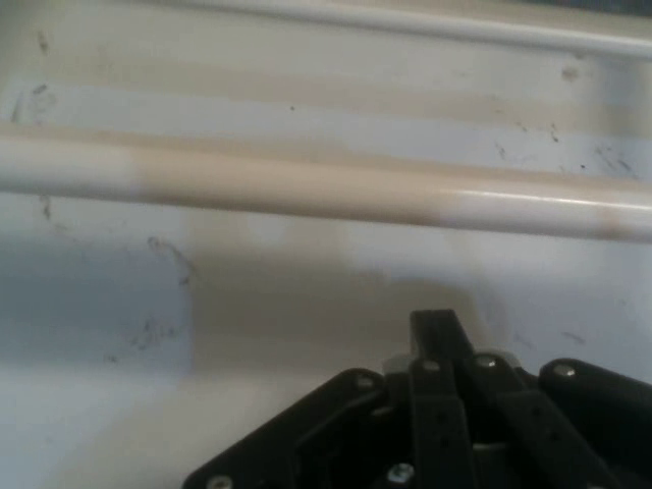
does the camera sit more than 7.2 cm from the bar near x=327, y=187 yes
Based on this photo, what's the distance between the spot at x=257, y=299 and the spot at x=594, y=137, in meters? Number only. 0.209
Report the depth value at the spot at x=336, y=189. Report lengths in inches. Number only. 5.6
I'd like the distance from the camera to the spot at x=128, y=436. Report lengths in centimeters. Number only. 23.4
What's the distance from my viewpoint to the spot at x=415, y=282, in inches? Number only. 11.1
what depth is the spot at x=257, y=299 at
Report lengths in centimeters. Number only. 26.9
